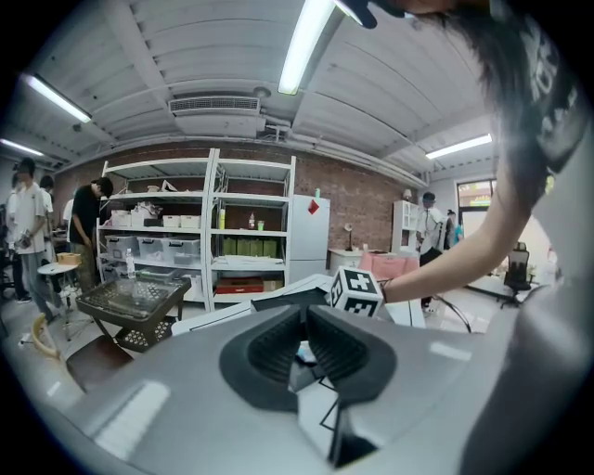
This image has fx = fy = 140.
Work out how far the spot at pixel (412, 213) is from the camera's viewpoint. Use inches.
115.0

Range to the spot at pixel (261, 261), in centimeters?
172.5

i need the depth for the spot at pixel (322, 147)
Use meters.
2.144

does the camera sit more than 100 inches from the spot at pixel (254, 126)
no

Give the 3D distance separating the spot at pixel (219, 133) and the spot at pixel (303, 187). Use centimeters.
171.0

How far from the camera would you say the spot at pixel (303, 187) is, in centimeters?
240.2

